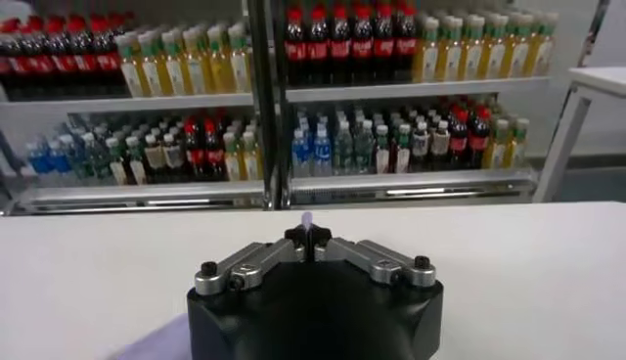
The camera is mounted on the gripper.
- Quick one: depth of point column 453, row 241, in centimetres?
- 31.0 centimetres
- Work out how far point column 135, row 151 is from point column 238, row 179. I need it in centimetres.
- 38.6 centimetres
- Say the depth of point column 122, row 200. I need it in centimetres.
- 118.2 centimetres
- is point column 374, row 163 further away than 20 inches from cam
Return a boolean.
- True
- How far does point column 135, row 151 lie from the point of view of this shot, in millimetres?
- 1187 millimetres
